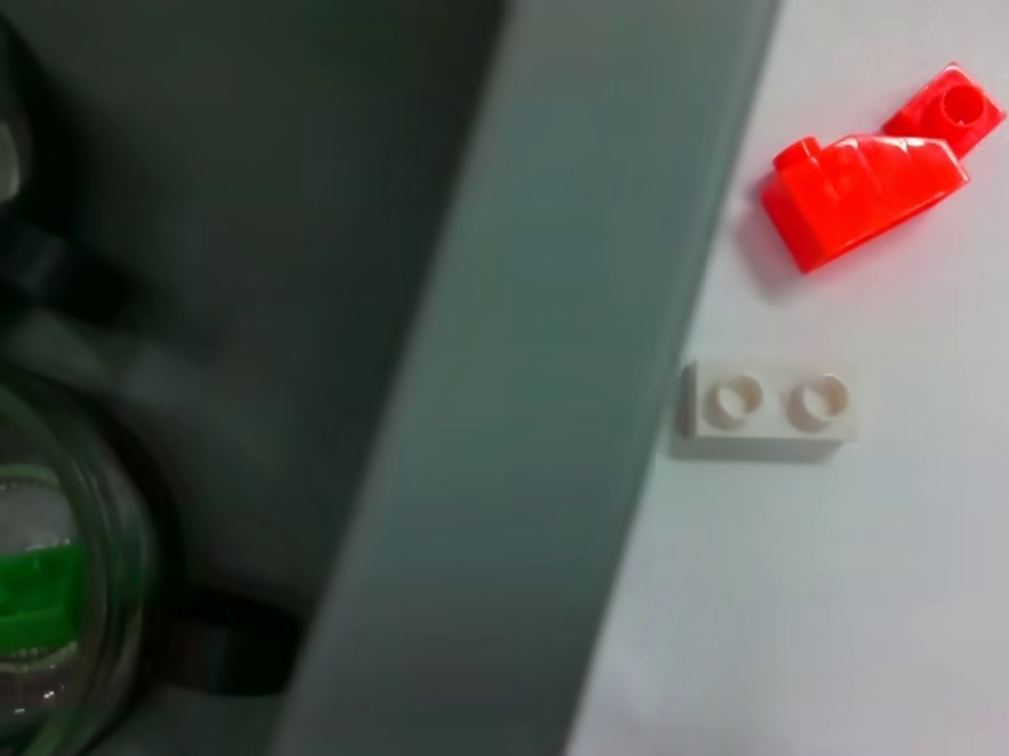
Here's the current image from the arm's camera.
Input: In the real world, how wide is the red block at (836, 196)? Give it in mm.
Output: 19
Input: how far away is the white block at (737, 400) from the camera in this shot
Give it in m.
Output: 0.186
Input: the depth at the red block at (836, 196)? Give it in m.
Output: 0.187
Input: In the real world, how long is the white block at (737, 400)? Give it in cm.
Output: 3.2
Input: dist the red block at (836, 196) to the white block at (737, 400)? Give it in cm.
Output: 4.4
